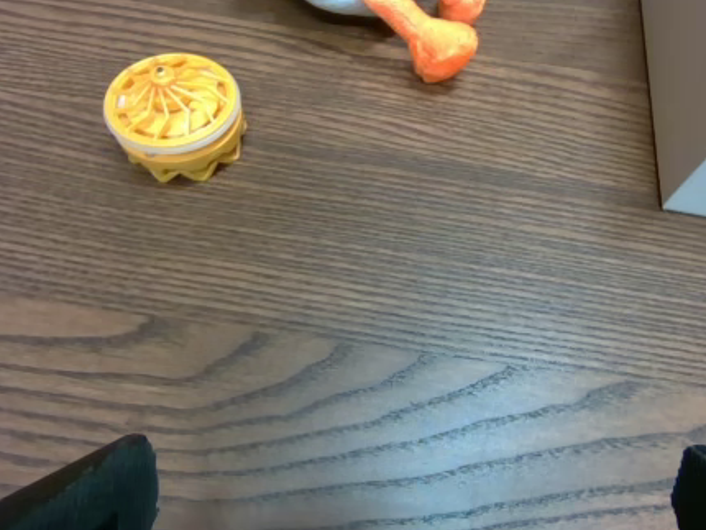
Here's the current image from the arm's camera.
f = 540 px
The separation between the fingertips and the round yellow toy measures 16.9 cm.
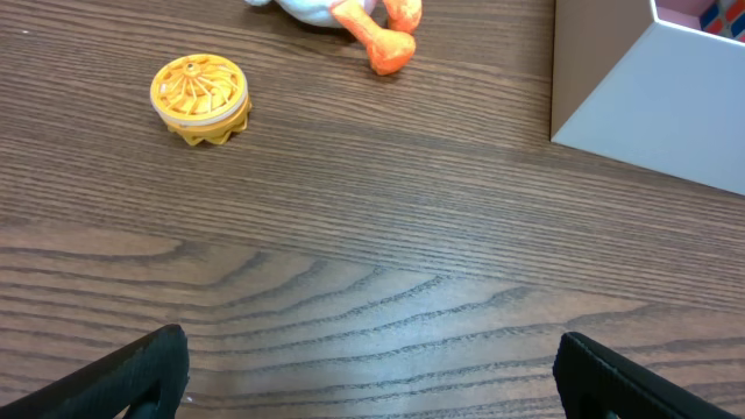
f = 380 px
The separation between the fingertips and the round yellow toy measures 16.9 cm.
